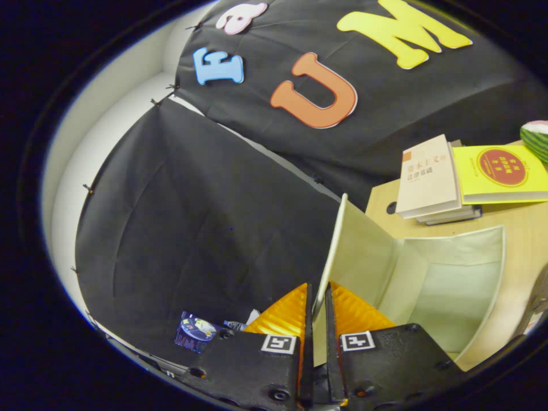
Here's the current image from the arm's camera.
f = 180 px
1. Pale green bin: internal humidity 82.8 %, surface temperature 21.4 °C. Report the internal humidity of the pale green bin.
The internal humidity of the pale green bin is 82.8 %.
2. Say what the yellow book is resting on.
The yellow book is on top of other books on the table.
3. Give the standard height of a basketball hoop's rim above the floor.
10 feet (about 3.05 m)
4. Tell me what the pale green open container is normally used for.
Storing things
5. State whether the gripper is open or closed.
The gripper is closed, or nearly so, with its jaws at the edge of the pale green bin.
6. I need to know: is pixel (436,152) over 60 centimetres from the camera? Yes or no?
no
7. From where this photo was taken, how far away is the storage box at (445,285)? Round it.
22 centimetres
